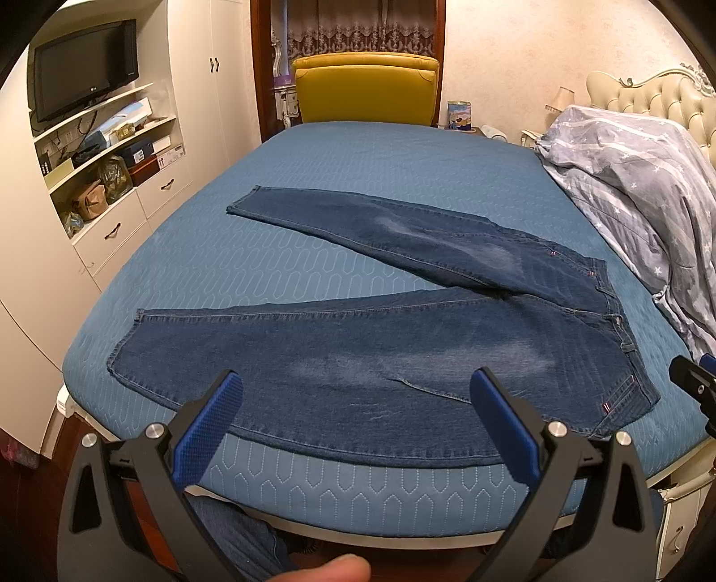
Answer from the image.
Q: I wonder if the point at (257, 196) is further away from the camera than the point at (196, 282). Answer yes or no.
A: Yes
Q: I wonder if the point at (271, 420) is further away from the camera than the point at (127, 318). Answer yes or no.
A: No
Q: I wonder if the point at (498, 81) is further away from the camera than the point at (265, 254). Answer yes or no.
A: Yes
